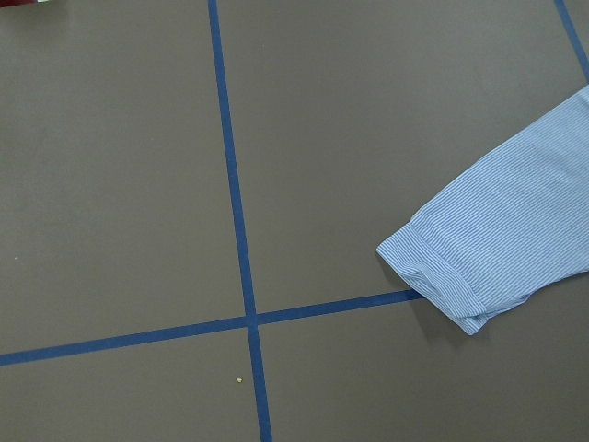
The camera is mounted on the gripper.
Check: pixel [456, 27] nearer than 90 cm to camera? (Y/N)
Y.
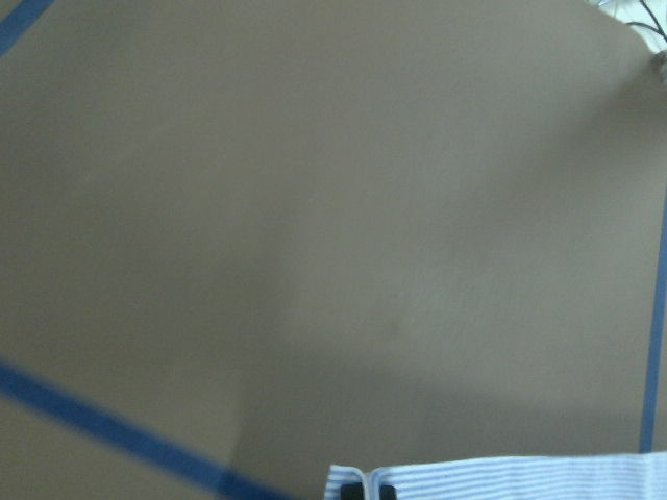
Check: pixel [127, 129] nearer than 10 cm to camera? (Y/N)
N.
